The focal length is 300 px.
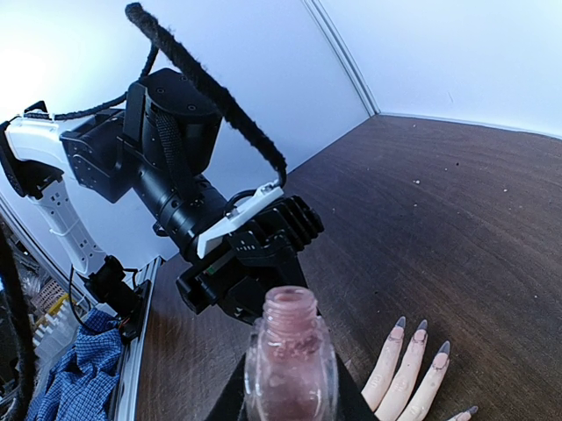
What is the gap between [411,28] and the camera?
46.3cm

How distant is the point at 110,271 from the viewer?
507 mm

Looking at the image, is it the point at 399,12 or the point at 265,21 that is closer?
the point at 399,12

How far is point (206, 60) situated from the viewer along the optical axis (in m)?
0.65

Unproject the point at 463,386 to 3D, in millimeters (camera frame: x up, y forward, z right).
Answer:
(-133, 168, 133)

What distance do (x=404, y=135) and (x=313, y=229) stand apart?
0.50 m

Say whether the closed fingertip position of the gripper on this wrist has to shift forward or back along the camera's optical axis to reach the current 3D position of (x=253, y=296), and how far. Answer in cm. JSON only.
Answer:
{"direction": "forward", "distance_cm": 10.2}

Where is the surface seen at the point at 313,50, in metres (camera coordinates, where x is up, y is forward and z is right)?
(0.423, 0.718, 0.077)

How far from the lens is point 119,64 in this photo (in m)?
0.57

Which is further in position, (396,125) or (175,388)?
(396,125)

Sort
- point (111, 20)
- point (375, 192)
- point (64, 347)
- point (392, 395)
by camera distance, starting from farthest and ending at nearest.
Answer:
point (64, 347), point (111, 20), point (375, 192), point (392, 395)

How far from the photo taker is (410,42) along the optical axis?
492 millimetres

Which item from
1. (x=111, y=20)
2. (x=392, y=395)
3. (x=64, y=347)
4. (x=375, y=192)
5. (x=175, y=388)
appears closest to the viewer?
(x=392, y=395)

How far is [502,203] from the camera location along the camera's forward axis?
279 mm

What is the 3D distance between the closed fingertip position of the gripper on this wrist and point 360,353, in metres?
0.19

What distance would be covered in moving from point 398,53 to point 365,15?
0.380ft

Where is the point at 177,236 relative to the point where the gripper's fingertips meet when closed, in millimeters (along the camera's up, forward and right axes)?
(34, 125, -83)

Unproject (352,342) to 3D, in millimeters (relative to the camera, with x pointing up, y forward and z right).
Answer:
(-129, 263, 65)

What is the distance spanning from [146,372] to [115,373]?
7.8cm

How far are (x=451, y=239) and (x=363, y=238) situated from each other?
0.12 m

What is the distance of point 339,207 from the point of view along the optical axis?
1.562 ft

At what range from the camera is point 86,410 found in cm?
30.8

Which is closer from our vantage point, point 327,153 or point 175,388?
point 175,388

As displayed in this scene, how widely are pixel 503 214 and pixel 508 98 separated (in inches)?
9.36

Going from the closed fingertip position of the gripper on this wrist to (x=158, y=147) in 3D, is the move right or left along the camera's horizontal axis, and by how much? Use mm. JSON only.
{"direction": "left", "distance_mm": 88}

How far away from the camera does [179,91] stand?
18.1cm

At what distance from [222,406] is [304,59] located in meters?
0.79
